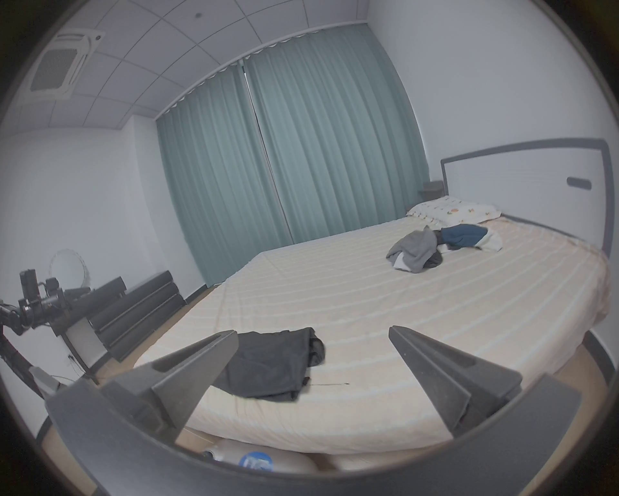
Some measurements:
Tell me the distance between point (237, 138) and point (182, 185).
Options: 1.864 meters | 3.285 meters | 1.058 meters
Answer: 1.058 meters
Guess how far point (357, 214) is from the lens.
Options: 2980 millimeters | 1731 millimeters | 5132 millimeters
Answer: 1731 millimeters
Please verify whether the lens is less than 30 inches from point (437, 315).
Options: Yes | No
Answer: Yes
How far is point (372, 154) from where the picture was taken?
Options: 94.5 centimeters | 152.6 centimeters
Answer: 152.6 centimeters
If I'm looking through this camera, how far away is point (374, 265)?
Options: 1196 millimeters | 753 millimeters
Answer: 753 millimeters
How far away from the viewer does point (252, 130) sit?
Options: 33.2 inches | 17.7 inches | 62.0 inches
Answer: 62.0 inches
